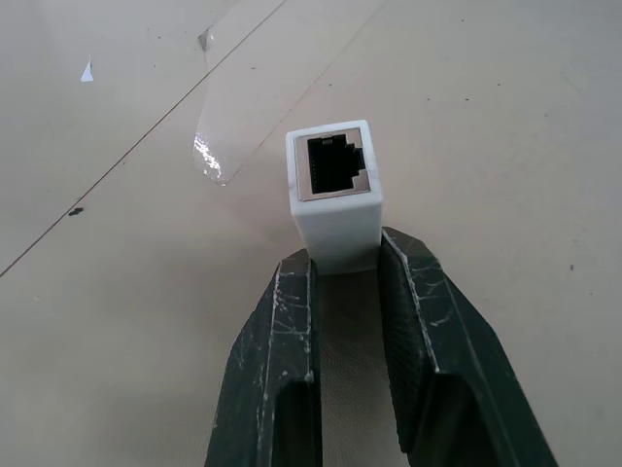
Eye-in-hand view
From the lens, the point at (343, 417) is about 8.0 centimeters away.
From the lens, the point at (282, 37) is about 16.4 centimeters away.
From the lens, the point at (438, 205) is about 11.2 centimeters away.
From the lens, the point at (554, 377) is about 8.7 centimeters away.
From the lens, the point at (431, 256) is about 7.7 centimeters away.
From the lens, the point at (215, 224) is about 11.6 centimeters away.
